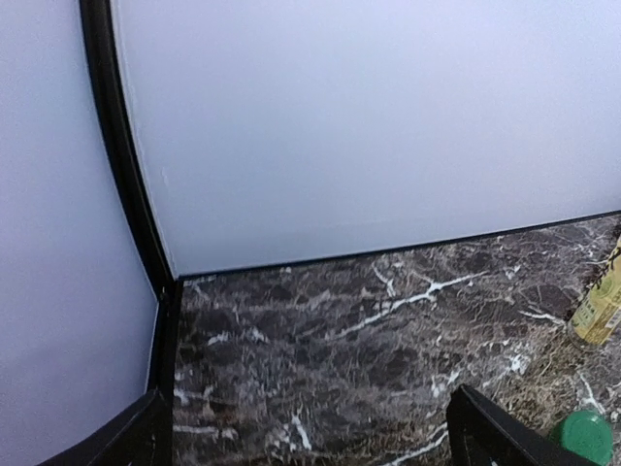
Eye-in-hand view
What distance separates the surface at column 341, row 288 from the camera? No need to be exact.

approx. 0.45 meters

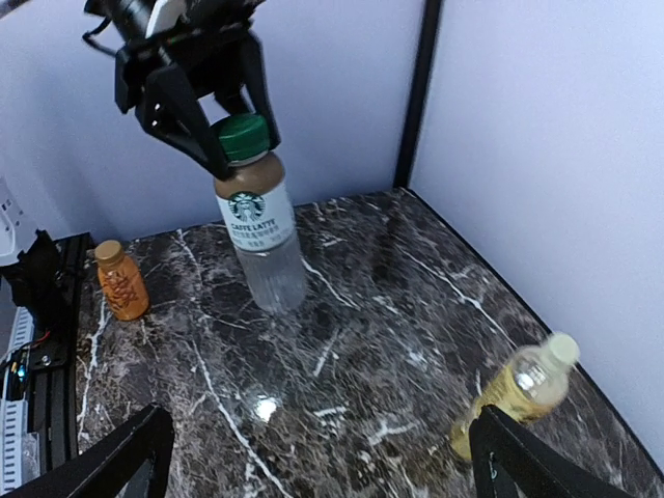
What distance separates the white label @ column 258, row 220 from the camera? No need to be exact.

approx. 0.24 meters

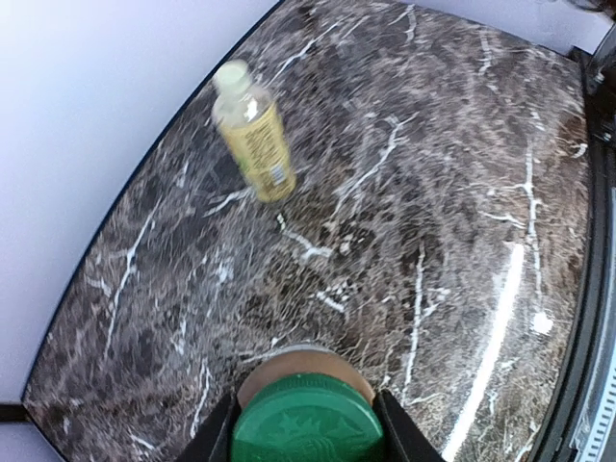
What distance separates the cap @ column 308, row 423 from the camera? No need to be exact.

approx. 0.07 meters

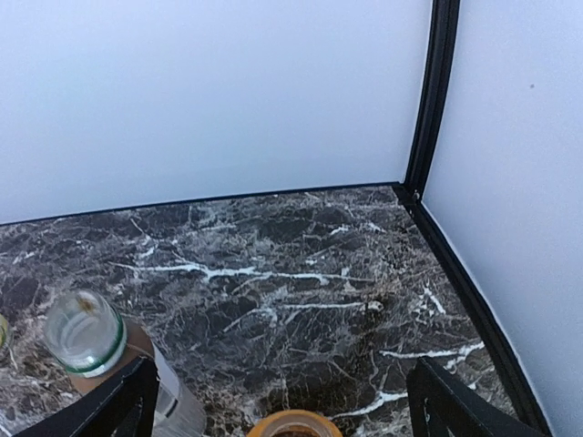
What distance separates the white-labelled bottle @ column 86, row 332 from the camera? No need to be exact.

approx. 0.11 meters

